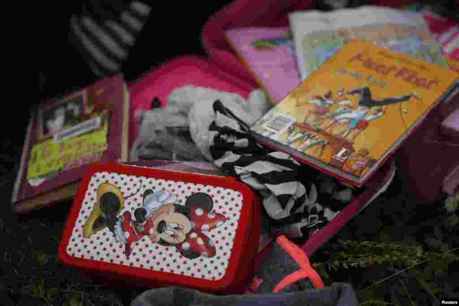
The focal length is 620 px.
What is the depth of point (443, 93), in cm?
69.2
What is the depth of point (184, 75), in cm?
91.9
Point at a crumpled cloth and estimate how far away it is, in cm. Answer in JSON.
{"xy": [259, 166], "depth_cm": 65.2}
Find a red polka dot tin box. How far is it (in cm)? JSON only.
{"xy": [162, 228], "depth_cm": 60.9}
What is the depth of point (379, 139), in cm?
64.9
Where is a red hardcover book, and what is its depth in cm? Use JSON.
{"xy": [71, 142], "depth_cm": 77.4}
